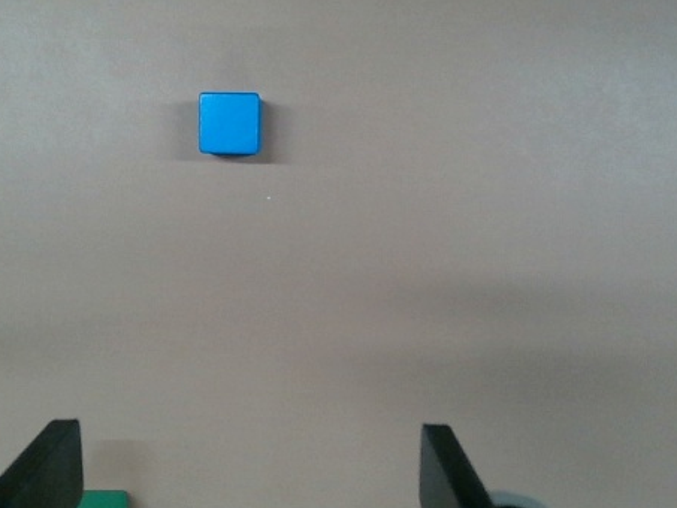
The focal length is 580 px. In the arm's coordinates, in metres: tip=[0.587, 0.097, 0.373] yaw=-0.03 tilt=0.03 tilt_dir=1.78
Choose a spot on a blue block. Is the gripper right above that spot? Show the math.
Blue block: pixel (229, 117)
Going straight down, the gripper lands at: (282, 257)
Offset right in the image ≈ -0.041 m
Offset up in the image ≈ 0.124 m
Image right, in the arm's axes = (cos(yaw), sin(yaw)) = (cos(-0.03), sin(-0.03)) = (1.000, -0.030)
Image up, in the arm's axes = (-sin(yaw), cos(yaw)) = (0.030, 1.000)
Move = offset right × image right + offset up × image up = -0.041 × (1.000, -0.030) + 0.124 × (0.030, 1.000) = (-0.037, 0.125) m
New position = tip + move = (0.587, 0.097) + (-0.037, 0.125) = (0.550, 0.222) m
Distance to move = √((-0.037)² + 0.125²) = 0.130 m
Lined up (within 0.02 m)? 0.130 ≥ 0.02, so no
